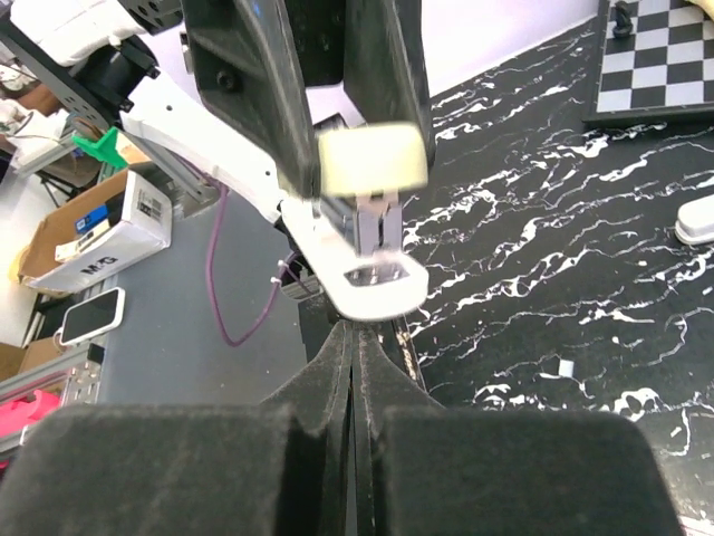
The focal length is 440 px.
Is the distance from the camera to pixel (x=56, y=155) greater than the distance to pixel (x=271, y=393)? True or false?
true
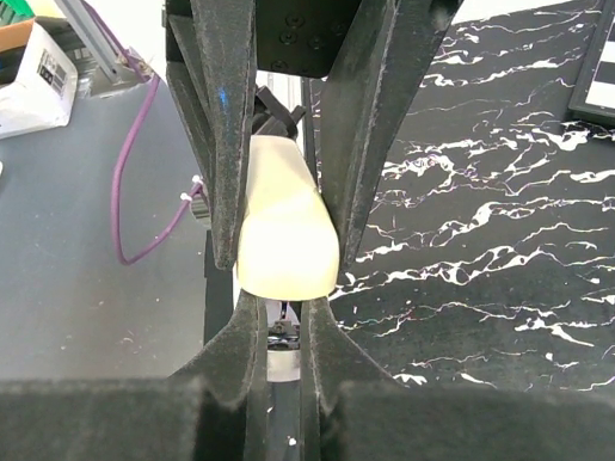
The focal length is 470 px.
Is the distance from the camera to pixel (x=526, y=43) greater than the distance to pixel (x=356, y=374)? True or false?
true
